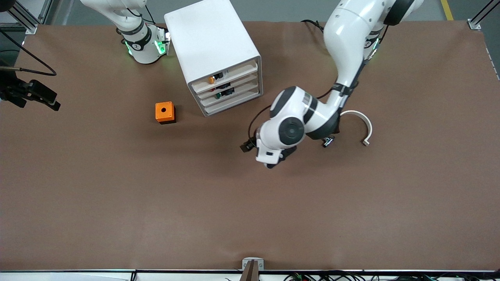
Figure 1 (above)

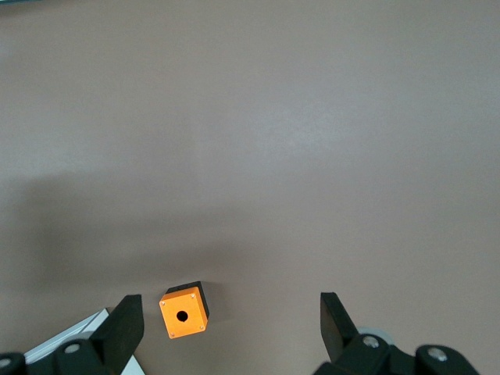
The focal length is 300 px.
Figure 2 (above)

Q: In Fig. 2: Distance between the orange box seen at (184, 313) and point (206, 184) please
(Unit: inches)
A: 10.1
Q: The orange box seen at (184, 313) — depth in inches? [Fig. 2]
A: 23.1
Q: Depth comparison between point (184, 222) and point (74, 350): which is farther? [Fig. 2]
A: point (184, 222)
